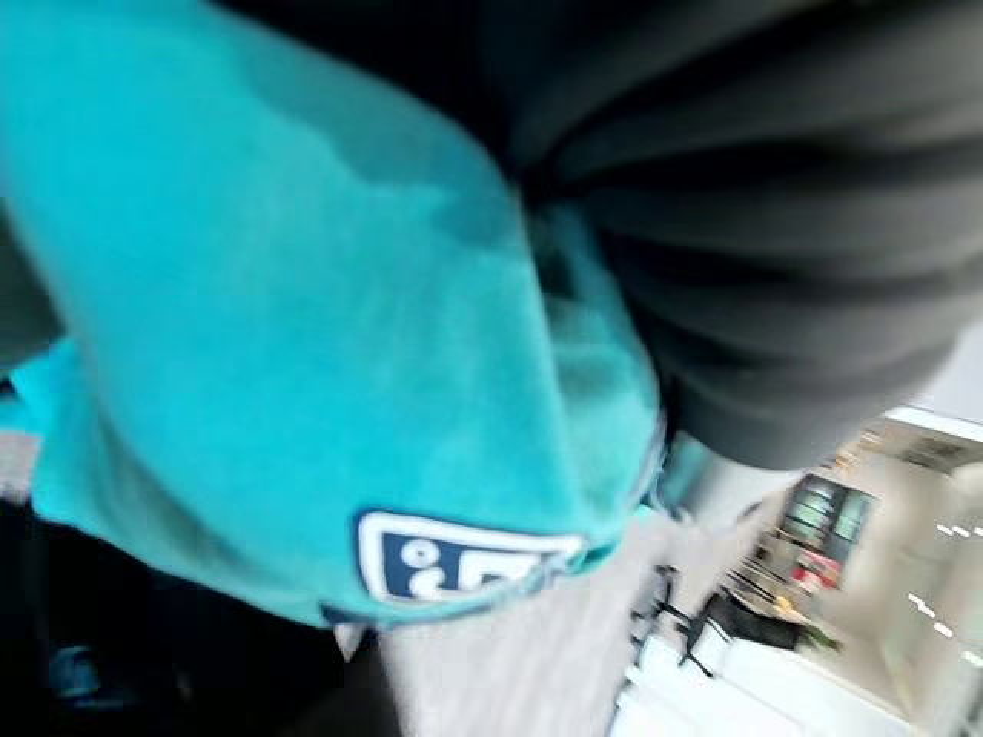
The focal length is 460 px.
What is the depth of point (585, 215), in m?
0.07
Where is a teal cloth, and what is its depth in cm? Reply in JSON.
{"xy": [332, 353], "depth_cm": 7.1}
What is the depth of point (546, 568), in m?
0.09
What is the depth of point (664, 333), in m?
0.08
